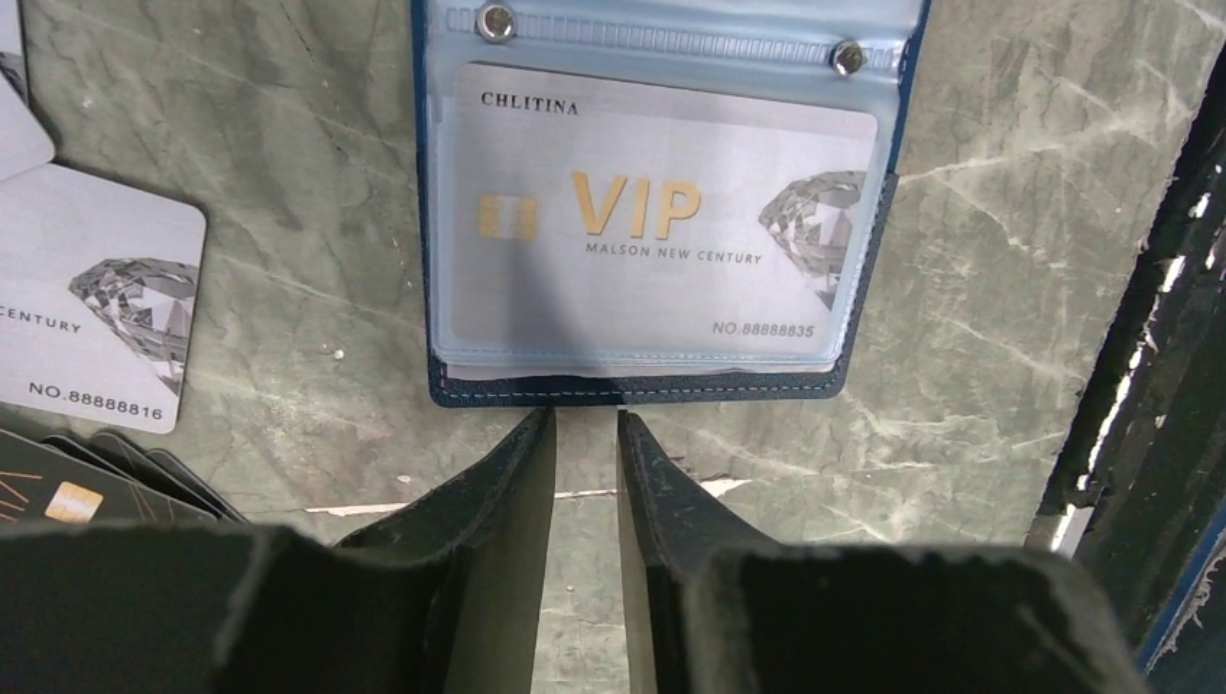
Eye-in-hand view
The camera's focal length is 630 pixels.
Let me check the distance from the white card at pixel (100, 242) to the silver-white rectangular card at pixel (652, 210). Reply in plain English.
It comes to 109 millimetres.

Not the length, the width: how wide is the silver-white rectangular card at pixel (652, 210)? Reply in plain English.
My estimate is 58 millimetres.

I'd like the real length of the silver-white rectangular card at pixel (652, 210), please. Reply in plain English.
Around 93 millimetres, longest side.

